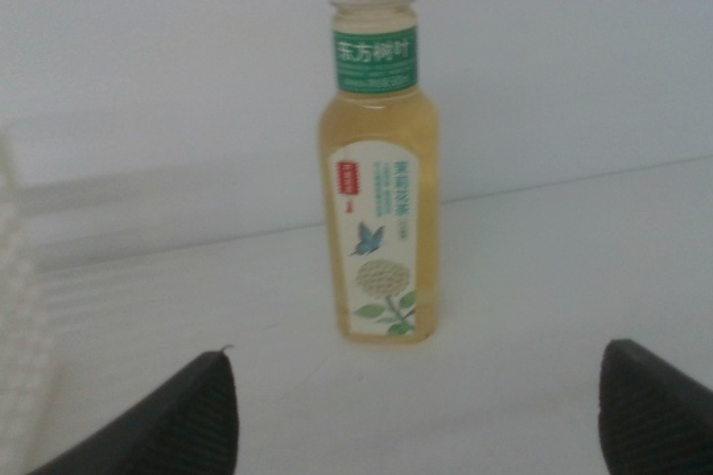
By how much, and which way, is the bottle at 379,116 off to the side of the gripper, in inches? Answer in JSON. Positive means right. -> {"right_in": -0.5}
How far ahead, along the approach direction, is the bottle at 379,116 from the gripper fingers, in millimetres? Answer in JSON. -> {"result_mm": 177}
